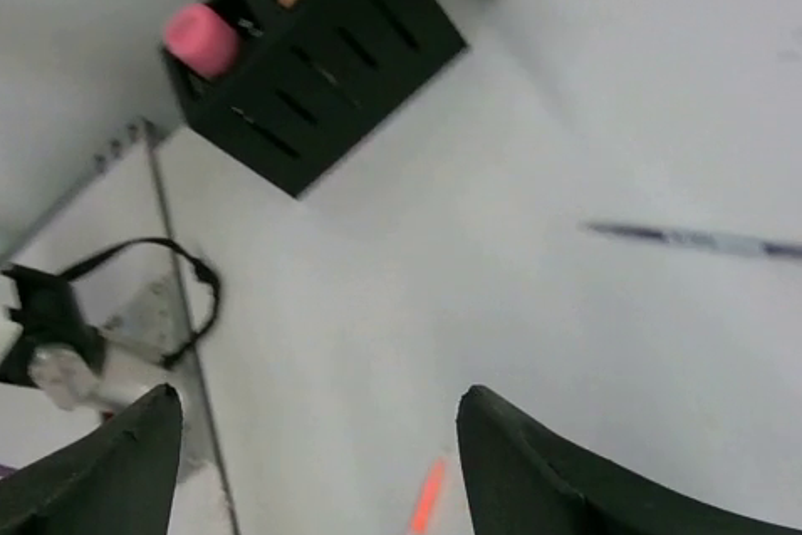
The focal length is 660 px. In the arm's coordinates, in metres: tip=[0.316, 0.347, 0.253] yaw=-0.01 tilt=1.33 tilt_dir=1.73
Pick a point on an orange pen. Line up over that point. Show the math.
Orange pen: pixel (430, 492)
Where the gripper would land: (613, 507)
Offset right in the image ≈ -0.108 m
Offset up in the image ≈ 0.018 m
Image right, in the arm's axes = (cos(yaw), sin(yaw)) = (cos(-0.01), sin(-0.01)) = (1.000, -0.010)
Image up, in the arm's axes = (-sin(yaw), cos(yaw)) = (0.010, 1.000)
Move = offset right × image right + offset up × image up = -0.108 × (1.000, -0.010) + 0.018 × (0.010, 1.000) = (-0.108, 0.019) m
New position = tip + move = (0.316, 0.347) + (-0.108, 0.019) = (0.208, 0.366) m
Length of the move = √((-0.108)² + 0.019²) = 0.110 m
Lined up to begin with (within 0.02 m)? 0.110 ≥ 0.02, so no
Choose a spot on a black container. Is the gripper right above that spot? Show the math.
Black container: pixel (329, 64)
Where the gripper would land: (613, 507)
Offset right in the image ≈ -0.122 m
Offset up in the image ≈ 0.310 m
Image right, in the arm's axes = (cos(yaw), sin(yaw)) = (cos(-0.01), sin(-0.01)) = (1.000, -0.010)
Image up, in the arm's axes = (-sin(yaw), cos(yaw)) = (0.010, 1.000)
Move = offset right × image right + offset up × image up = -0.122 × (1.000, -0.010) + 0.310 × (0.010, 1.000) = (-0.119, 0.311) m
New position = tip + move = (0.316, 0.347) + (-0.119, 0.311) = (0.197, 0.658) m
Length of the move = √((-0.119)² + 0.311²) = 0.333 m
Lined up (within 0.02 m)? 0.333 ≥ 0.02, so no
